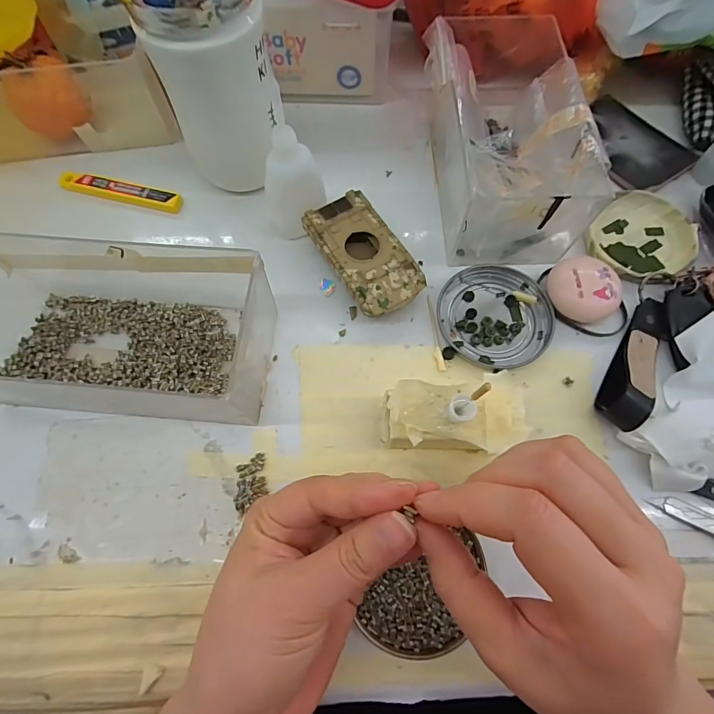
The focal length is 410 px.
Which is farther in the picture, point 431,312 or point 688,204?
point 688,204

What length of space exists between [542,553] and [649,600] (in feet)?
0.111

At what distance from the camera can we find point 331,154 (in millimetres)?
352

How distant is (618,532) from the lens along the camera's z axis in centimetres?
13.4

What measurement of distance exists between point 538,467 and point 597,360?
0.589 ft

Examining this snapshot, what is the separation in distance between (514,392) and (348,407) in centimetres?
10.4

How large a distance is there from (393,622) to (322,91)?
1.349ft

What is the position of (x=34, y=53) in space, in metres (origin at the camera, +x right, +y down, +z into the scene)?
(-0.258, -0.243, 0.327)

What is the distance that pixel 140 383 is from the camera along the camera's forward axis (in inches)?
10.54

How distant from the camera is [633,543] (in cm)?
13.3

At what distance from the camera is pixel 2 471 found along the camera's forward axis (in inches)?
10.17

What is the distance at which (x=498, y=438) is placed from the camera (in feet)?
0.753

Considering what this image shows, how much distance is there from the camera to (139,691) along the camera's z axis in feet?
0.689

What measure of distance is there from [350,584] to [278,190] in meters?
0.244

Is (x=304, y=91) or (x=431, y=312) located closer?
(x=431, y=312)

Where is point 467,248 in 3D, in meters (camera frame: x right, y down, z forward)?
(0.085, -0.083, 0.314)

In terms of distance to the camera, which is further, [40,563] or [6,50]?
[6,50]

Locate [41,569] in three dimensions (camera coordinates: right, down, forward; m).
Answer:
(-0.183, 0.123, 0.237)

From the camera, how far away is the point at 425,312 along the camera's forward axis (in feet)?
0.972

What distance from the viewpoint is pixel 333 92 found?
36.8cm

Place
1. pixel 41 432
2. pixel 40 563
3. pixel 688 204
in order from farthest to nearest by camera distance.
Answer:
1. pixel 688 204
2. pixel 41 432
3. pixel 40 563

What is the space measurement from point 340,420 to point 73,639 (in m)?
0.184

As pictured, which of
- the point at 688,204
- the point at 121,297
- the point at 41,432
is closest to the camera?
the point at 41,432
